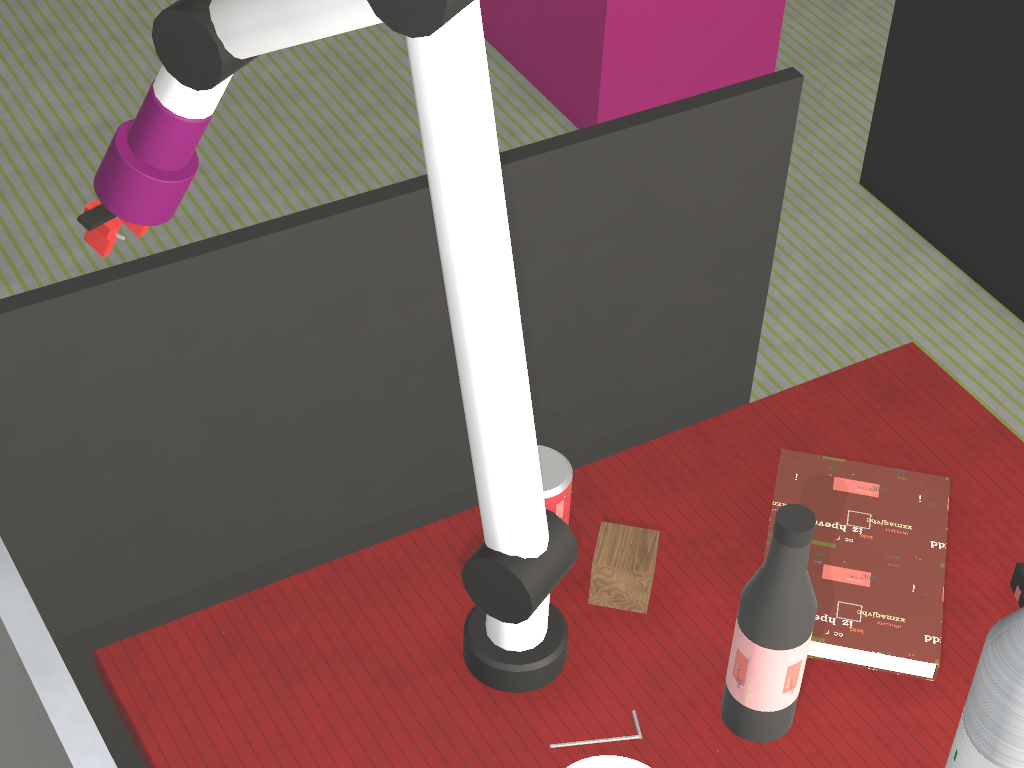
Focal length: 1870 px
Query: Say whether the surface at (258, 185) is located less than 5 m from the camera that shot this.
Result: yes
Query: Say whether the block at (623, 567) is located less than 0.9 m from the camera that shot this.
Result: no
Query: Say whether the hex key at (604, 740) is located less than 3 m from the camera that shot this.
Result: yes
